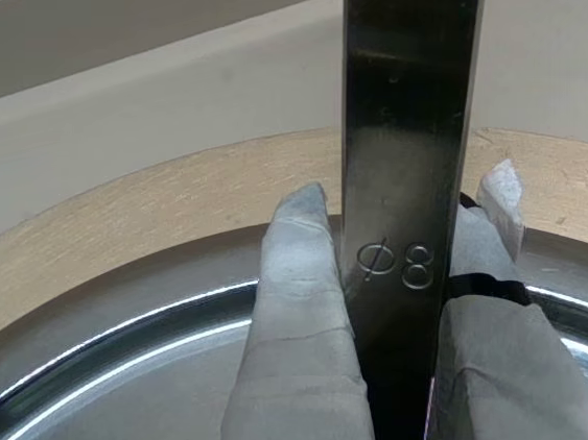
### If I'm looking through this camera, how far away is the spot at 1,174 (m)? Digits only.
0.161

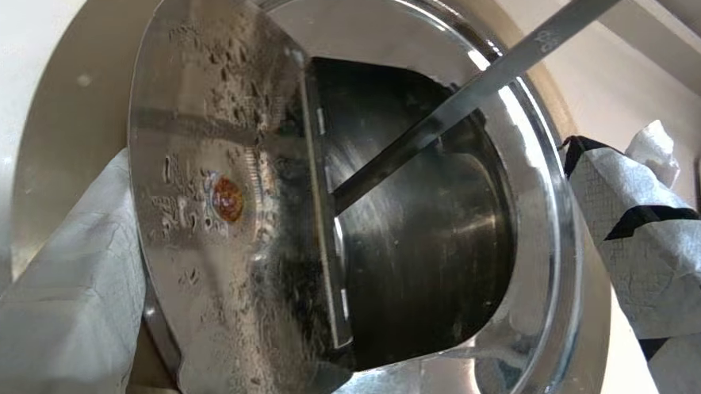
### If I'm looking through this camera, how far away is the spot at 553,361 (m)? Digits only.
0.264

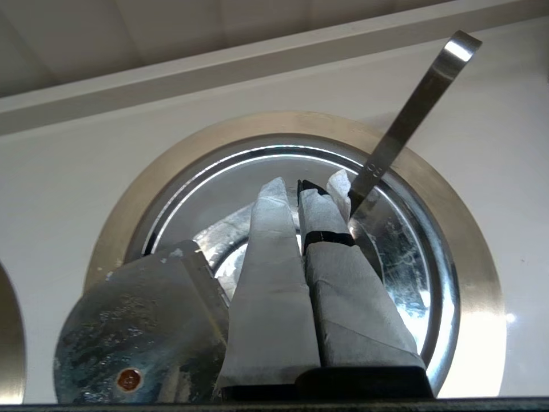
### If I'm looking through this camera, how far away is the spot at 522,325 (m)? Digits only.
0.263

